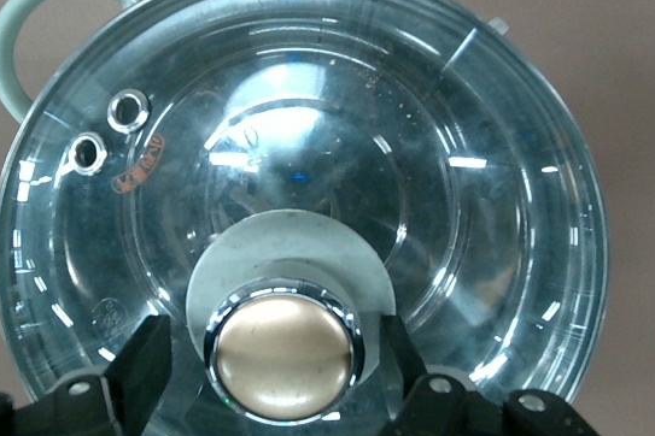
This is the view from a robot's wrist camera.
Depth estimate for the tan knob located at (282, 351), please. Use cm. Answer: Roughly 12.8 centimeters.
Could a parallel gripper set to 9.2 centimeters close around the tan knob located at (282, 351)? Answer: Yes
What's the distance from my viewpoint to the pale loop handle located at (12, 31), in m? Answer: 0.191 meters, roughly.
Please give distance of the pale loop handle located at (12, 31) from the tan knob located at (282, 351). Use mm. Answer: ~168 millimeters
